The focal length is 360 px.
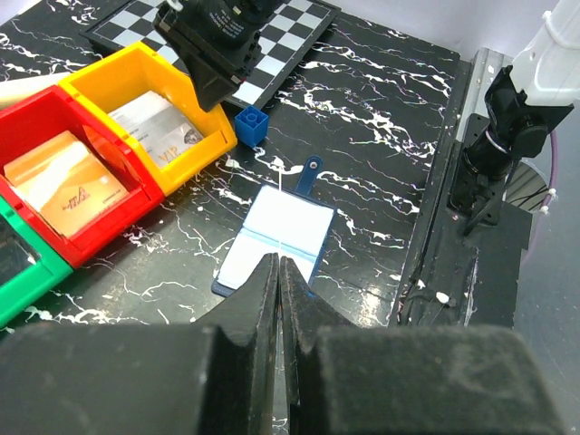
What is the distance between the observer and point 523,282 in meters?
0.440

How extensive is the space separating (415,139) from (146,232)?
0.406 metres

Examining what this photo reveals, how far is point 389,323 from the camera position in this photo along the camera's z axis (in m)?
0.397

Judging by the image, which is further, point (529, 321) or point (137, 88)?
point (137, 88)

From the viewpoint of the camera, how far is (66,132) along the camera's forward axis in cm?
42.1

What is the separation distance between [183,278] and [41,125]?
0.238 meters

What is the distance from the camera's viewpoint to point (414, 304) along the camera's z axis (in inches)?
16.27

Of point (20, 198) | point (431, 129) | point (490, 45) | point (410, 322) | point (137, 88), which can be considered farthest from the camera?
point (490, 45)

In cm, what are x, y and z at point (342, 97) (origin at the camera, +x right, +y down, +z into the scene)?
(9.3, -19.5, 56.3)

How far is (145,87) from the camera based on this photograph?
0.493 m

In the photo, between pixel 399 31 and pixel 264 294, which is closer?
pixel 264 294

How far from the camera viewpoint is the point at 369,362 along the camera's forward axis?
32mm

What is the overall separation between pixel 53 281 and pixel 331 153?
370 mm

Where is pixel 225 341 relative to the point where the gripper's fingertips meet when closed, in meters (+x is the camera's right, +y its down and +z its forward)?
(-0.004, -0.005, -0.112)

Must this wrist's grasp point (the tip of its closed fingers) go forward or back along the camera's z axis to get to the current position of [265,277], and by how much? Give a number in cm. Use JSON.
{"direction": "back", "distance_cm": 3.8}

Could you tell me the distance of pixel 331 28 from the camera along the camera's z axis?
650 mm

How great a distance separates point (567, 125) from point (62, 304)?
0.788 meters

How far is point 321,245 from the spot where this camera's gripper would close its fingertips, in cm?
27.9

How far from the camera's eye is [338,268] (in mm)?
422

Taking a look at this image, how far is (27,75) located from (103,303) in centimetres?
37.8

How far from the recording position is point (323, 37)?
63.4 centimetres

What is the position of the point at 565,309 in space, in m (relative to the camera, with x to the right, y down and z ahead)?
(0.346, 0.109, 0.429)

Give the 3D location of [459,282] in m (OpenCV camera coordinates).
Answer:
(0.215, 0.076, 0.432)

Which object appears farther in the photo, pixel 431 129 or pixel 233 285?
pixel 431 129

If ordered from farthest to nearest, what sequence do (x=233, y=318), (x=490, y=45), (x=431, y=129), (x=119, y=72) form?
(x=490, y=45), (x=431, y=129), (x=119, y=72), (x=233, y=318)

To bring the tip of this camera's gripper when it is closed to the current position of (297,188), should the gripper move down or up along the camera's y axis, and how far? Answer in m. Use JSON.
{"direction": "up", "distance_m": 0.061}

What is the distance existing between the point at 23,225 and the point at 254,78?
0.358m
